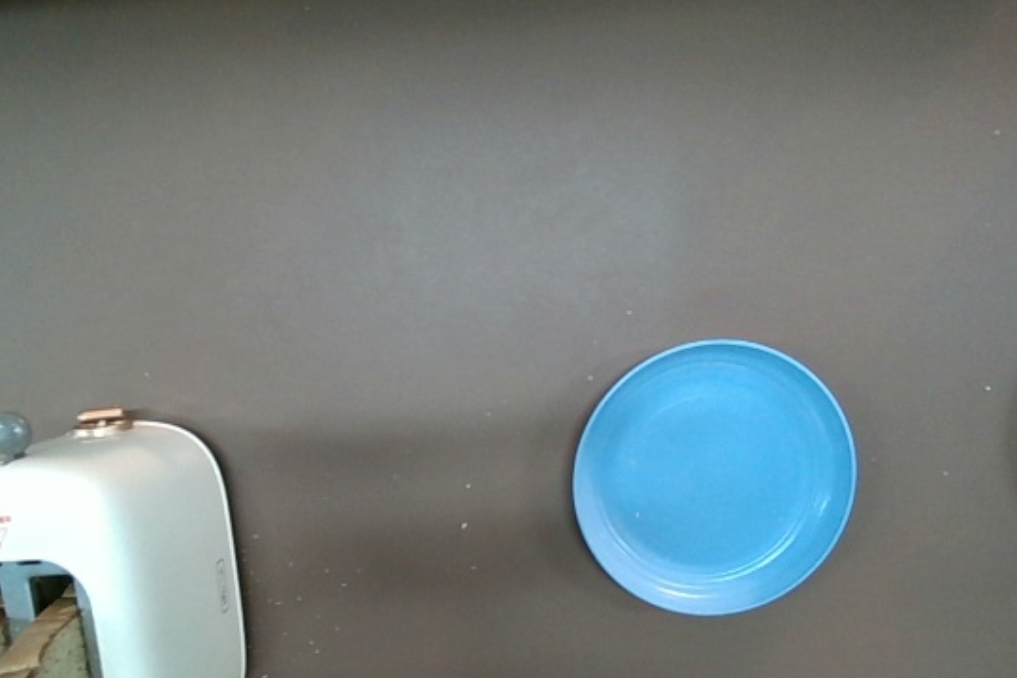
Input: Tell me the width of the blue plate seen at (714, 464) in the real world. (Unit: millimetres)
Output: Roughly 196 mm.
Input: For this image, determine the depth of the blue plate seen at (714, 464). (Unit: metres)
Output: Its depth is about 0.526 m.
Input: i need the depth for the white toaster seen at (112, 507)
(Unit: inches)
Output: It's about 15.5 in away.
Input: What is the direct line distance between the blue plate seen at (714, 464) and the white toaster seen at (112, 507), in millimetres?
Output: 394 mm
